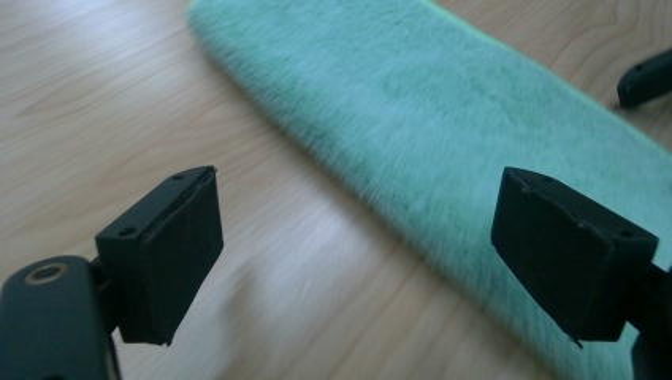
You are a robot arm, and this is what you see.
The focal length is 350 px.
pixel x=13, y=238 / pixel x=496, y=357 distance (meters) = 0.179
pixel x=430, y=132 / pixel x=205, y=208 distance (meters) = 0.102
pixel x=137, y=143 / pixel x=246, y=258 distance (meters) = 0.073
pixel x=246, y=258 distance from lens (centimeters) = 12.8
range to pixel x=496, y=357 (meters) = 0.118
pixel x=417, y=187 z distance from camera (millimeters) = 129
